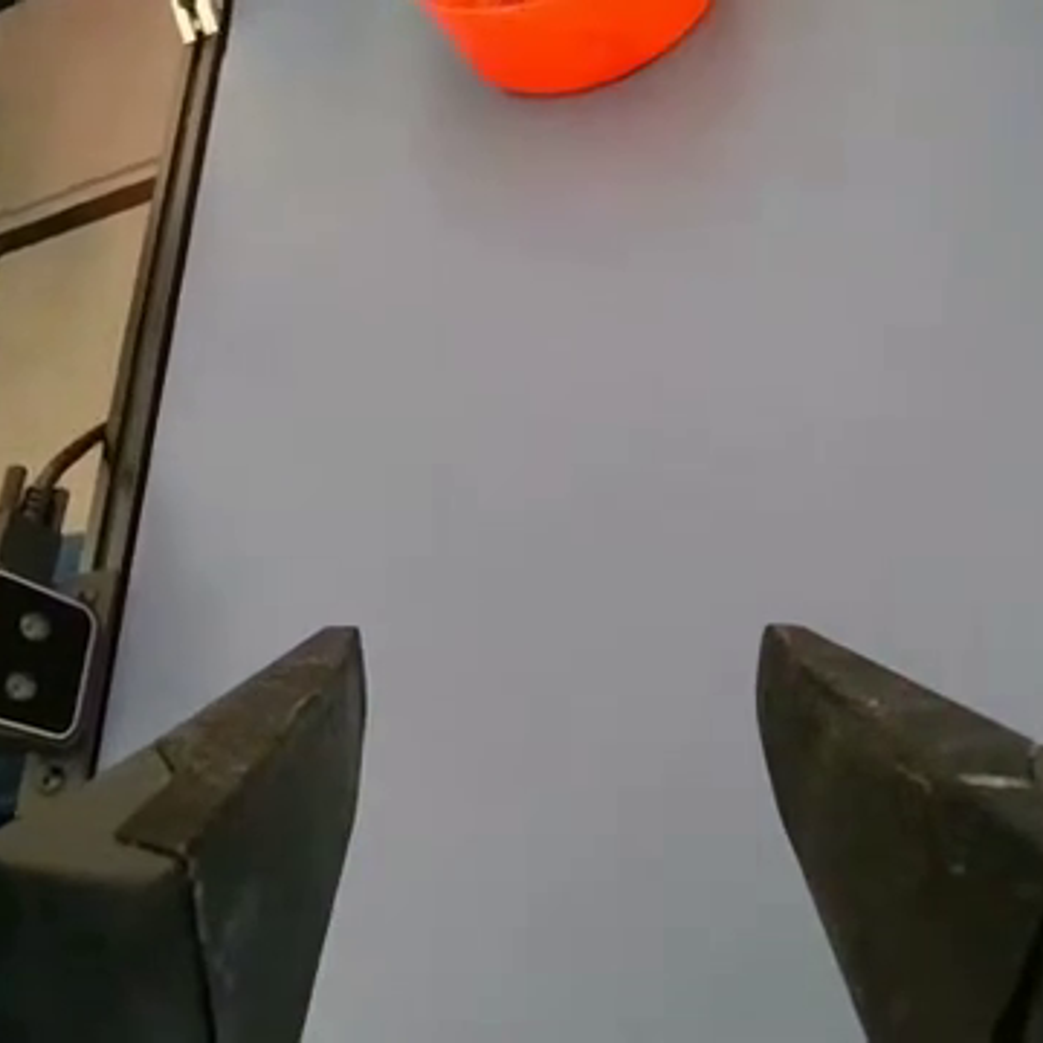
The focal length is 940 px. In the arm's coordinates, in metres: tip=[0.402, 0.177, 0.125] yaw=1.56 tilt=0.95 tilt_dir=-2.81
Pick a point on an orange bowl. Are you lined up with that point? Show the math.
Orange bowl: pixel (546, 44)
Spot straight below the gripper: (751, 848)
Error right in the picture ≈ -0.023 m
Error up in the picture ≈ 0.244 m
Picture right, in the arm's axes = (cos(yaw), sin(yaw)) = (cos(1.56), sin(1.56)) = (0.011, 1.000)
Picture up, in the arm's axes = (-sin(yaw), cos(yaw)) = (-1.000, 0.011)
Move = error right · picture right + error up · picture up = -0.023 · (0.011, 1.000) + 0.244 · (-1.000, 0.011) = (-0.244, -0.020) m
Goal = tip + move = (0.402, 0.177) + (-0.244, -0.020) = (0.158, 0.157) m
Distance to move = √((-0.244)² + (-0.020)²) = 0.245 m
Lined up (within 0.02 m)? 0.245 ≥ 0.02, so no
